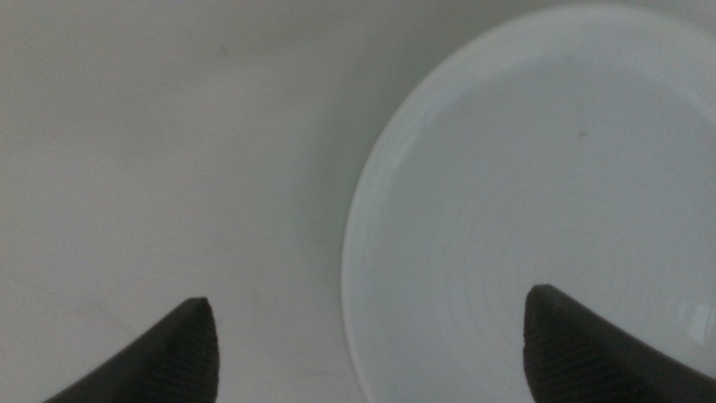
Operator: For this image, determine the depth of the point at (185, 65).
(1) 6.9 inches
(2) 4.3 inches
(3) 17.9 inches
(4) 11.1 inches
Robot: 1
Operator: Taking 5 inches as the threshold, is the point at (178, 268) beyond it from the camera?
(1) No
(2) Yes
Robot: 2
Operator: Of the point at (679, 131) and the point at (205, 77), which has the smaller depth?
(1) the point at (205, 77)
(2) the point at (679, 131)
Robot: 1
Operator: From the camera, how far is the point at (705, 77)?
(1) 2.0 inches
(2) 8.1 inches
(3) 3.1 inches
(4) 5.0 inches
Robot: 2
Operator: i need the depth for the point at (385, 73)
(1) 2.9 inches
(2) 11.9 inches
(3) 7.5 inches
(4) 4.7 inches
Robot: 3
Operator: At what distance from the camera does the point at (39, 121) appear?
(1) 3.6 inches
(2) 6.6 inches
(3) 12.2 inches
Robot: 2
